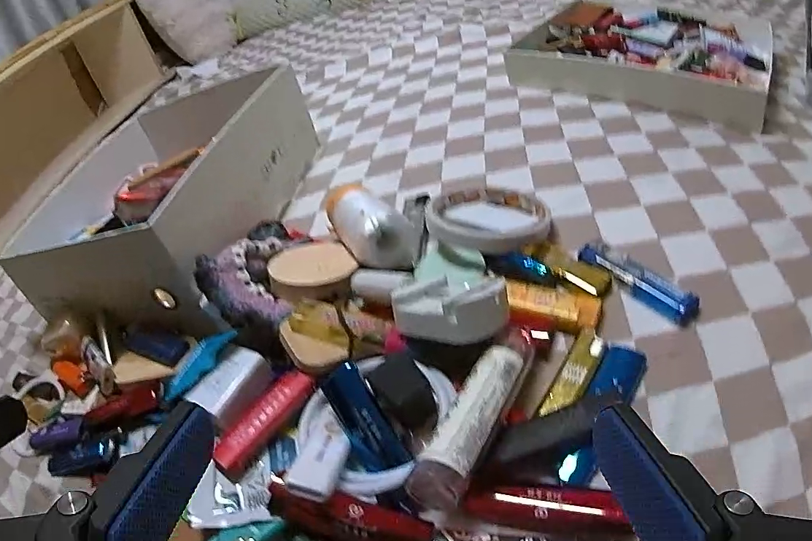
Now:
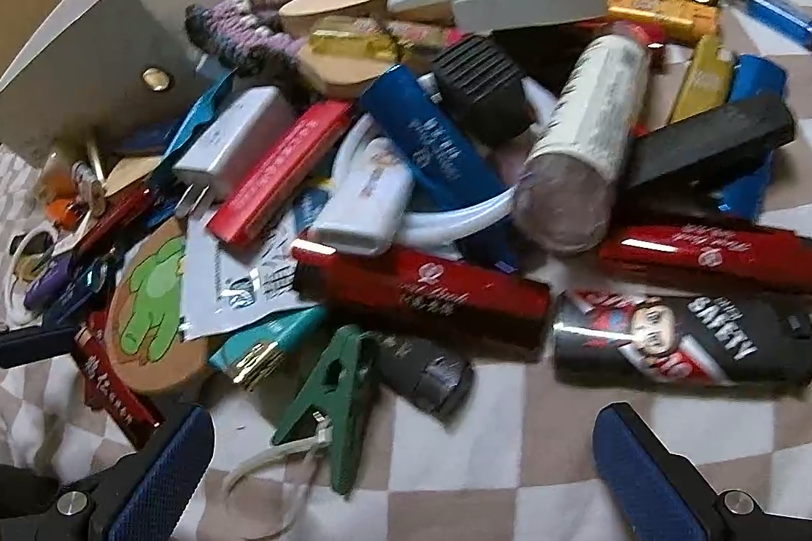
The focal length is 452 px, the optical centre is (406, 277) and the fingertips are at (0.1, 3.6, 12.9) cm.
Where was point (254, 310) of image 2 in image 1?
[241, 516]
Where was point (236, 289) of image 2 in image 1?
[228, 499]
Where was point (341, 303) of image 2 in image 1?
[298, 522]
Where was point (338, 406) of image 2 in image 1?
out of view
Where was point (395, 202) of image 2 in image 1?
[337, 464]
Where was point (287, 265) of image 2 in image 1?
[263, 490]
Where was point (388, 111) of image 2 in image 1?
[338, 394]
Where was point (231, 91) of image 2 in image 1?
[229, 347]
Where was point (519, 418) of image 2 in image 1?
out of view
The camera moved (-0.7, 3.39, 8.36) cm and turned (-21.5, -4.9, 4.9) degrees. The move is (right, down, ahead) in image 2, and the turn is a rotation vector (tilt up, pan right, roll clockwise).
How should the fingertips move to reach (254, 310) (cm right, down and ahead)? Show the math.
Same point in image 1: (241, 516)
Lens distortion: too large to triangulate
Estimated depth ≈ 14.4 cm
Right of the camera ≈ -5.0 cm
Down from the camera ≈ 1.1 cm
From the fingertips = (right, down, depth) - fingertips = (-5.0, 1.1, 14.4) - (0.1, 3.6, 12.9) = (-5.1, -2.5, 1.5) cm
Is that point where the fingertips would close? no
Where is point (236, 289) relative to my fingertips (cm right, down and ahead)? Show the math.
Same point in image 1: (228, 499)
Lens distortion: too large to triangulate
Estimated depth ≈ 14.9 cm
Right of the camera ≈ -5.9 cm
Down from the camera ≈ 0.4 cm
From the fingertips = (right, down, depth) - fingertips = (-5.9, 0.4, 14.9) - (0.1, 3.6, 12.9) = (-6.0, -3.2, 2.0) cm
Is that point where the fingertips would close? no
